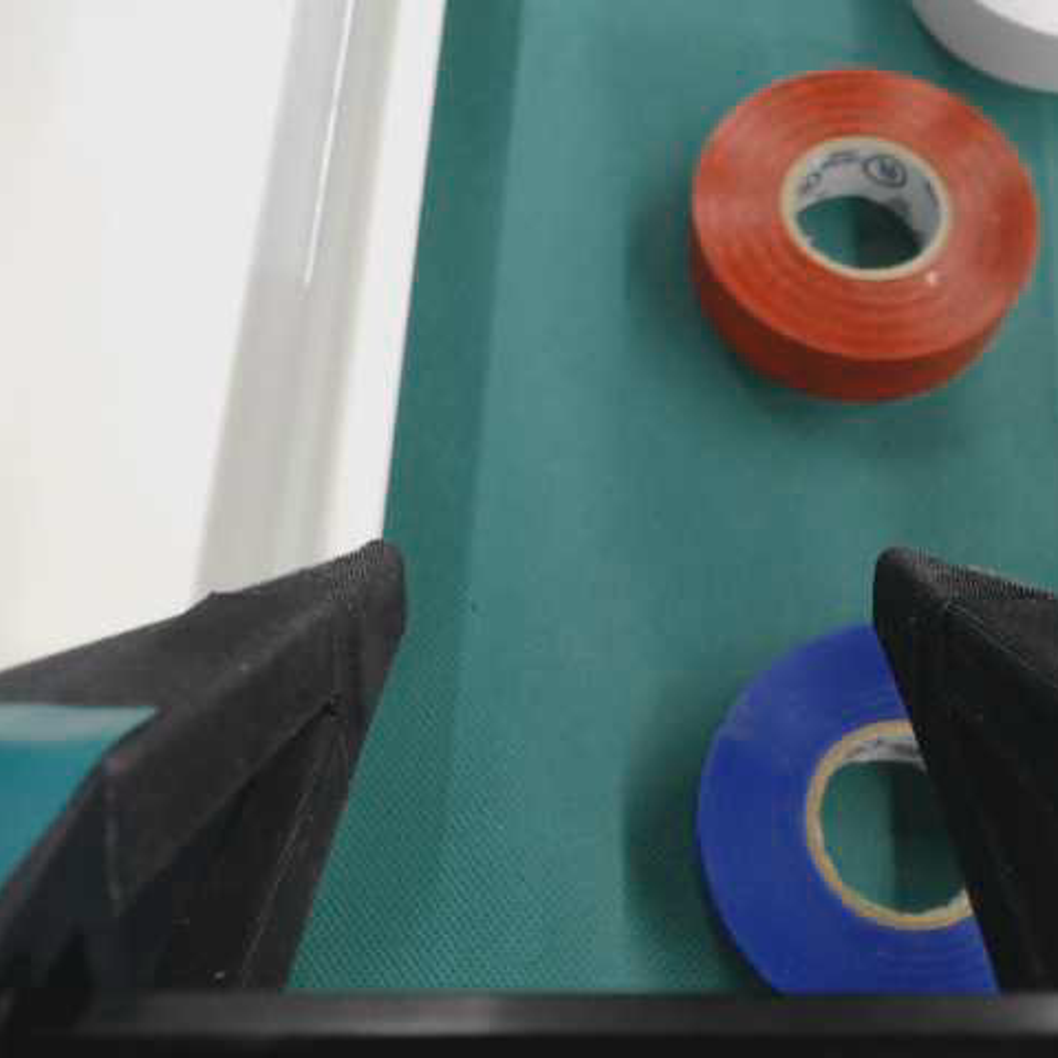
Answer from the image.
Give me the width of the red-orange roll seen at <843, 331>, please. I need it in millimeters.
Roughly 73 mm.

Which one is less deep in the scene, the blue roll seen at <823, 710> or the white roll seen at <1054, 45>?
The blue roll is the nearer one.

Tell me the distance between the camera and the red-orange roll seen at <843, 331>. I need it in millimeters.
Approximately 286 mm.

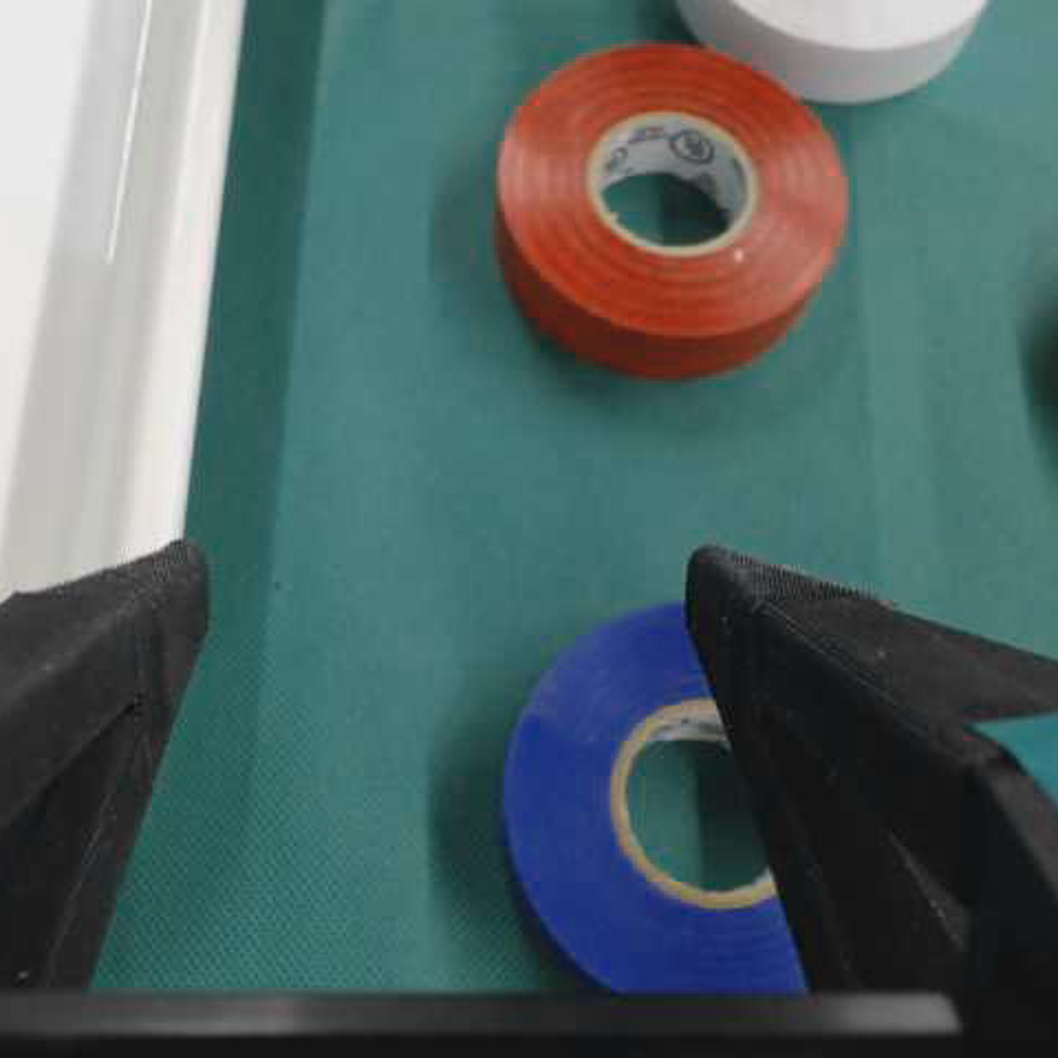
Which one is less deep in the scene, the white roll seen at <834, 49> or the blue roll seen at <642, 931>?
The blue roll is the nearer one.

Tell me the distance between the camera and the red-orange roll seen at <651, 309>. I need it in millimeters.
Approximately 284 mm.

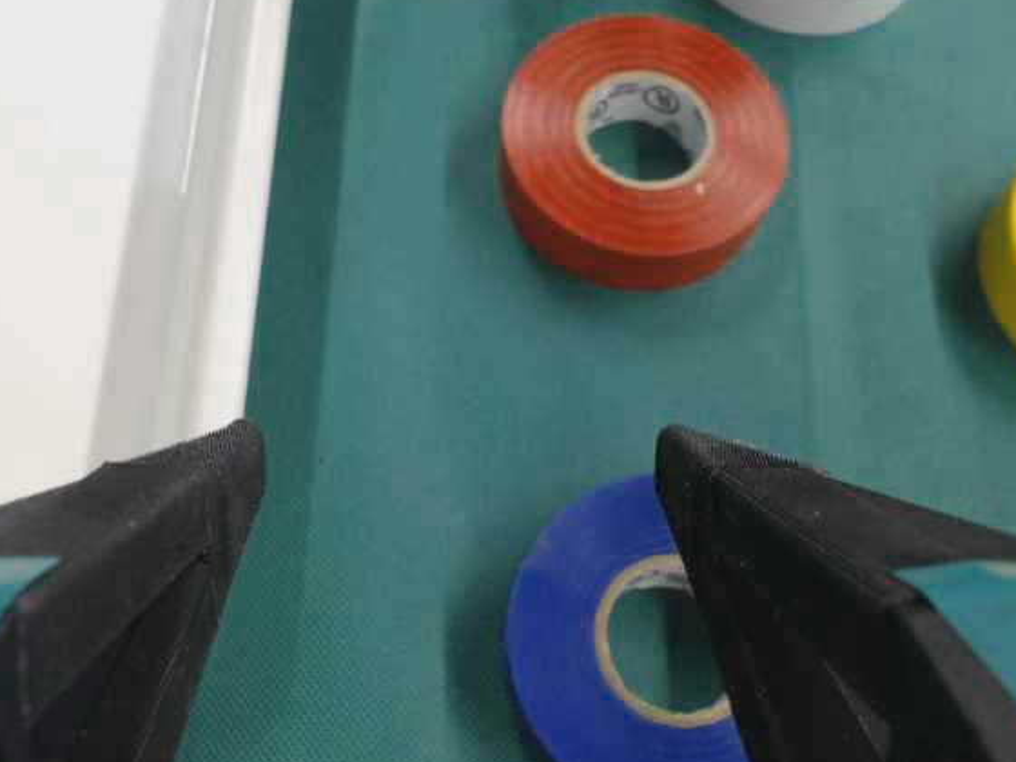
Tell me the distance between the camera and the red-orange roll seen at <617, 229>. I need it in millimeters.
Approximately 285 mm.

